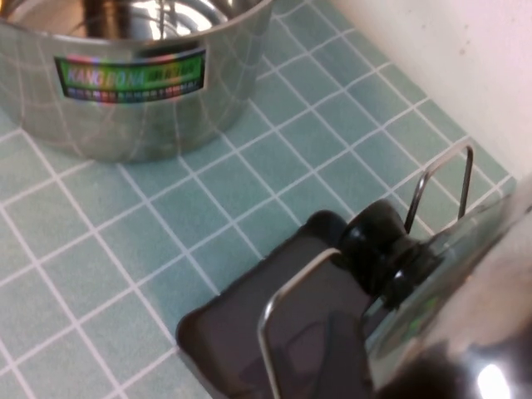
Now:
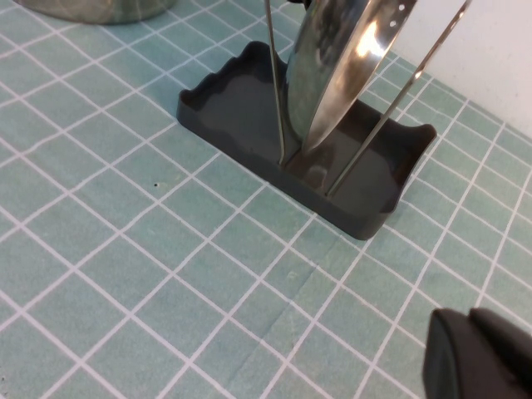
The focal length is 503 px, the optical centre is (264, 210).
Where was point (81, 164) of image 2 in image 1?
out of view
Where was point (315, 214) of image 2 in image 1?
out of view
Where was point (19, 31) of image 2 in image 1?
[9, 175]
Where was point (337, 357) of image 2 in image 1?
out of view
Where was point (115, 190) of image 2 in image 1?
out of view
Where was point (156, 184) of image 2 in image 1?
out of view
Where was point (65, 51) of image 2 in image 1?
[59, 212]
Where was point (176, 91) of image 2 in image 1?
[192, 288]
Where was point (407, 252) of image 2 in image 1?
out of view
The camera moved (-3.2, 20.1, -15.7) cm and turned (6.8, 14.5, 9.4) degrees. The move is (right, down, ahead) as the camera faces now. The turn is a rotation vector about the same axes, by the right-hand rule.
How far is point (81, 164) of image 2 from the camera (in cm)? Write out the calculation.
Match in image 1: out of view, so can't triangulate
Estimated depth ≈ 36.8 cm
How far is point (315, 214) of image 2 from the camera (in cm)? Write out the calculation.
Match in image 1: out of view, so can't triangulate
Estimated depth ≈ 39.4 cm
